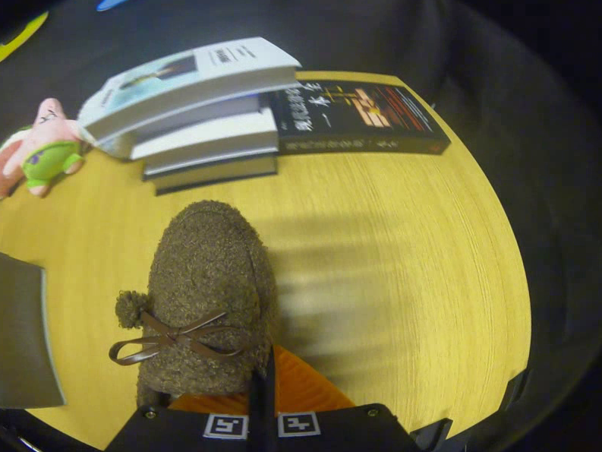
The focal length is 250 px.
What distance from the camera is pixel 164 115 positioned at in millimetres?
214

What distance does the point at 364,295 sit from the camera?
246mm

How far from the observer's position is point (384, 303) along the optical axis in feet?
0.795

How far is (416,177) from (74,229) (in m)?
0.514

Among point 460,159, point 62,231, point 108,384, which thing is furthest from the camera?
point 460,159

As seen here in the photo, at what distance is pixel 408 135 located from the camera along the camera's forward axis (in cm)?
31.0

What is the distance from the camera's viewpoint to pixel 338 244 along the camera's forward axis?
0.889 feet

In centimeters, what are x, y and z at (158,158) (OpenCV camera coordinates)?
(-16.0, -9.5, 24.5)

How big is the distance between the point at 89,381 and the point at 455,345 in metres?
0.468

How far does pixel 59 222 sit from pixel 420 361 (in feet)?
1.863

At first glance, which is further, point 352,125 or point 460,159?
point 460,159

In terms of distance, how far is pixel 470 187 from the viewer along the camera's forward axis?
32.1cm

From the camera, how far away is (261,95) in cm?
25.1

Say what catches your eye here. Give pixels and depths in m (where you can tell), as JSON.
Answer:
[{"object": "wooden bench", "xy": [395, 271], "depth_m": 0.259}, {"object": "dark book", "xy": [357, 116], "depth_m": 0.320}, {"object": "storage box", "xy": [0, 324]}, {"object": "plush toy", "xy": [34, 156]}]

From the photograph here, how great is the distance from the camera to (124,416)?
0.508 feet

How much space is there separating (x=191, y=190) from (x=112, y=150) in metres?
0.159

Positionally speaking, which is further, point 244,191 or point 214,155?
point 244,191

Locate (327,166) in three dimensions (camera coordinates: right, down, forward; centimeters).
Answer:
(3.6, -8.9, 31.9)
